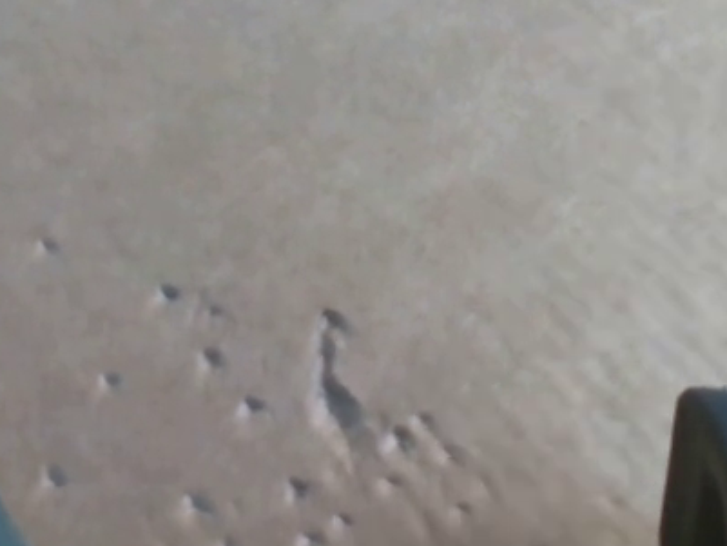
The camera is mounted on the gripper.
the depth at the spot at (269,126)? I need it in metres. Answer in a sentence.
The spot at (269,126) sits 0.166 m from the camera.
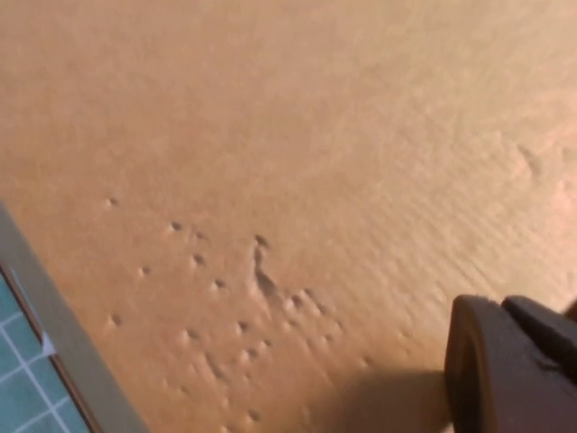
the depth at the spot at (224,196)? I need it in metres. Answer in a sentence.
The spot at (224,196) sits 0.150 m from the camera.
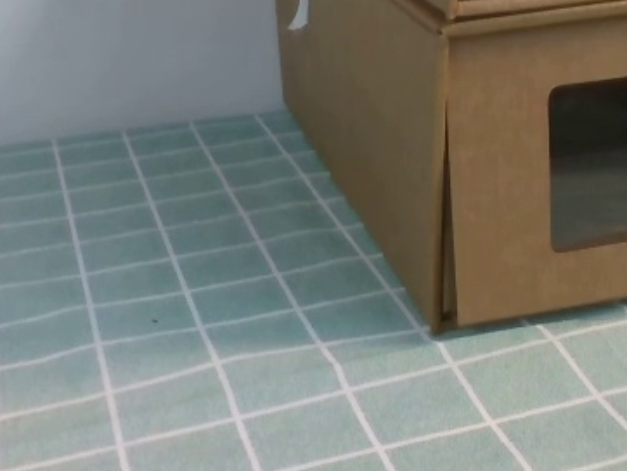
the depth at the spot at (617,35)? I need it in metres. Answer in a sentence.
The spot at (617,35) sits 0.435 m from the camera.
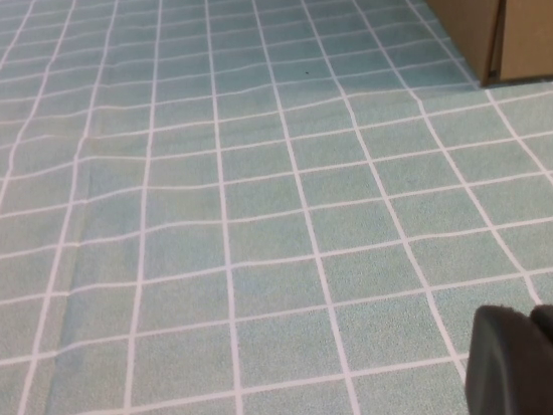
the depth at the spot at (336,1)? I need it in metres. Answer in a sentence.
The spot at (336,1) sits 0.614 m from the camera.
